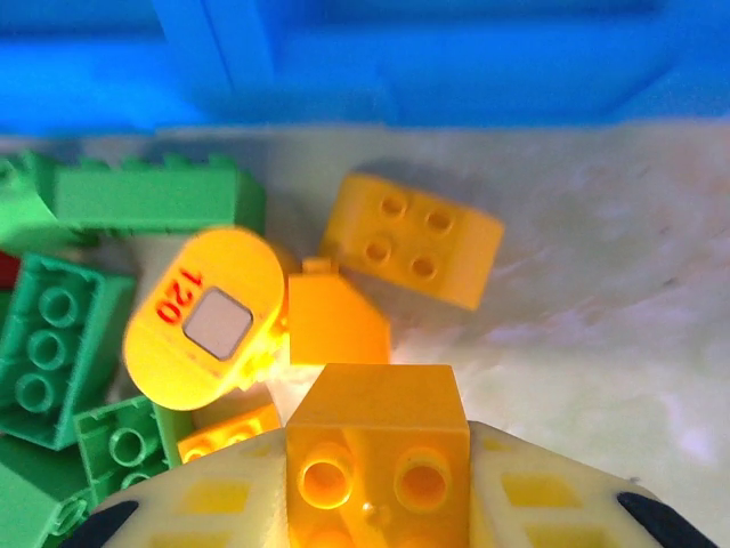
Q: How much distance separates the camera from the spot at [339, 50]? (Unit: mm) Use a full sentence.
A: Relative to the camera, the spot at [339, 50] sits at a depth of 117 millimetres.
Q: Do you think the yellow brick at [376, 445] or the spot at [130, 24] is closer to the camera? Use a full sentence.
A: The yellow brick at [376, 445] and the spot at [130, 24] differ in depth, and the closer of them is the yellow brick at [376, 445].
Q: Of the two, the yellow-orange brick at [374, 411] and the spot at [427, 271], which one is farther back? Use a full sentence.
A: Seen from the camera, of the yellow-orange brick at [374, 411] and the spot at [427, 271] the further one is the spot at [427, 271].
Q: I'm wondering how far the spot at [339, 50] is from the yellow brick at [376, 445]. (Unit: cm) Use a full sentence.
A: The actual distance between the yellow brick at [376, 445] and the spot at [339, 50] is close to 9.8 centimetres.
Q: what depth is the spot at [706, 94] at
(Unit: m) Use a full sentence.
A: From the lens, the spot at [706, 94] is about 0.118 metres away.
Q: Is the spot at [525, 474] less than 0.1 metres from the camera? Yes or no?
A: yes
